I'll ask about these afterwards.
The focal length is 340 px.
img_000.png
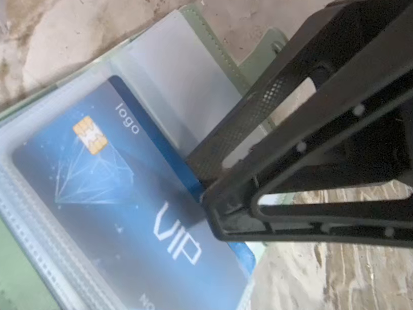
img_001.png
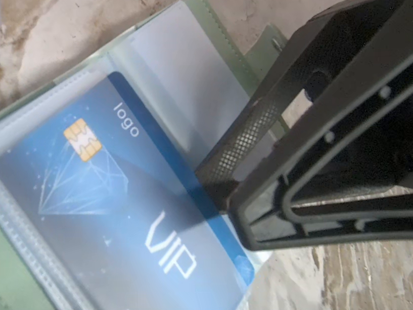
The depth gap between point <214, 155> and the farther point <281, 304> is 36 millimetres.
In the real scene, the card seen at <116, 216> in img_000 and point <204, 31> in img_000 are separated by 121 millimetres, point to point.
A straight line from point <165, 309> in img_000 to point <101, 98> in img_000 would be 67 millimetres long.
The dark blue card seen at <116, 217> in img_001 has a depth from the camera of 103 millimetres.
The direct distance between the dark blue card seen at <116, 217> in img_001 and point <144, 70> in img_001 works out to 57 millimetres.
